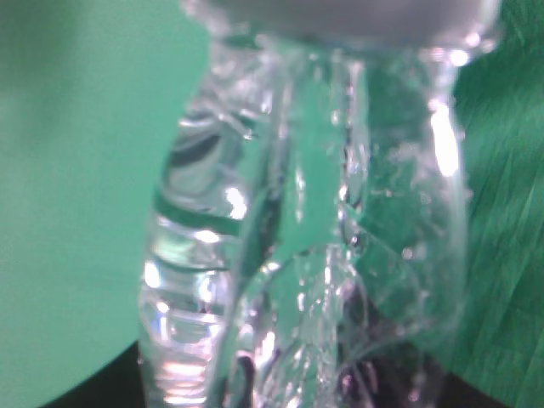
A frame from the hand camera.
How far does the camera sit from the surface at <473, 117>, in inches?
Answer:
16.0 in
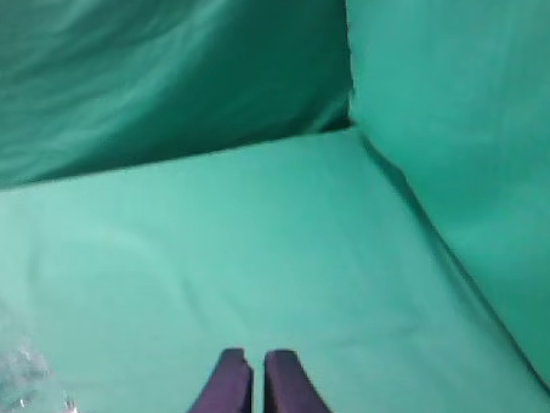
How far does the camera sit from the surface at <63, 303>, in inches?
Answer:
21.7 in
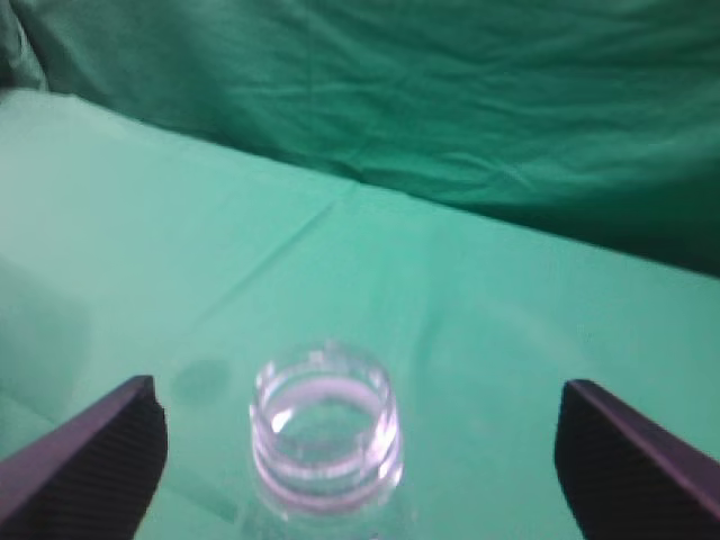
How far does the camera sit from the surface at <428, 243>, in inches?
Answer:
19.2 in
